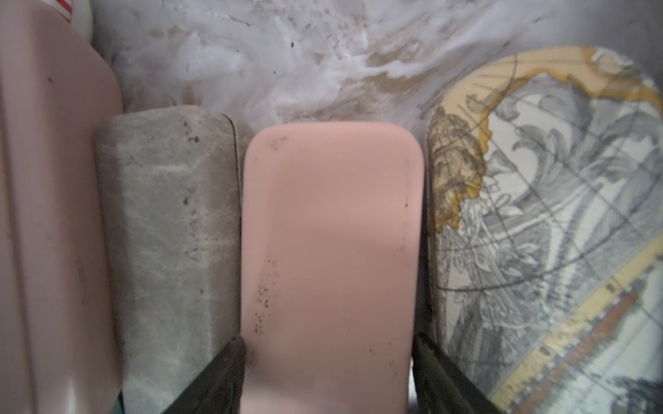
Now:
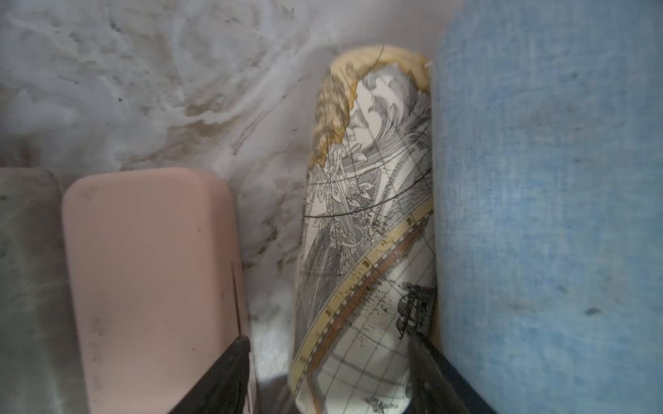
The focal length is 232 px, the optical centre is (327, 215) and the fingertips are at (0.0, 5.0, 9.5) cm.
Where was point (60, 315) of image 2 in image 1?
[226, 278]
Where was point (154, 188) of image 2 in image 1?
[354, 147]
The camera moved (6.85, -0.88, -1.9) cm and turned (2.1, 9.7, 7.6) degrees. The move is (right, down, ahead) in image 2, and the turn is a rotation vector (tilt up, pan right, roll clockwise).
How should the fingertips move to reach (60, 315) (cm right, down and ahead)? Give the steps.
Match in image 1: (226, 278)
Lens distortion: small
Corrected for the turn = (226, 278) rotated by (-2.1, -9.7, -7.6) degrees = (185, 311)
Disparity in x = 185 - 60 = 125 px
Pixels from centre = 185 - 327 = -142 px
Depth = (focal length × move right - pixels from centre × move ahead) / disparity = (232 × 6.85 - (-142) × (-1.9)) / 125 = (1589.2 - 269.8) / 125 = 1319.4 / 125 = 10.6 cm
Right of the camera ≈ -12.2 cm
Down from the camera ≈ 4.3 cm
From the fingertips = (right, down, depth) - fingertips = (-12.2, 4.3, 10.6) - (0.0, 5.0, 9.5) = (-12.2, -0.7, 1.1) cm
Would closing now pinch that exact spot? no
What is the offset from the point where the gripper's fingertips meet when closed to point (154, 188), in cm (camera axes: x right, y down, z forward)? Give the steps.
Match in image 1: (354, 147)
Lens distortion: small
Corrected for the turn = (354, 147) rotated by (-2.1, -9.7, -7.6) degrees = (306, 156)
Disparity in x = 306 - 154 = 152 px
Pixels from centre = 306 - 327 = -21 px
Depth = (focal length × move right - pixels from centre × move ahead) / disparity = (232 × 6.85 - (-21) × (-1.9)) / 152 = (1589.2 - 39.9) / 152 = 1549.3 / 152 = 10.2 cm
Right of the camera = (x - centre x) × depth / focal length = (154 - 327) × 10.2 / 232 = -7.6 cm
Down from the camera = (y - centre y) × depth / focal length = (188 - 215) × 10.2 / 232 = -1.2 cm
From the fingertips = (right, down, depth) - fingertips = (-7.6, -1.2, 10.2) - (0.0, 5.0, 9.5) = (-7.6, -6.2, 0.7) cm
Would closing now pinch that exact spot? no
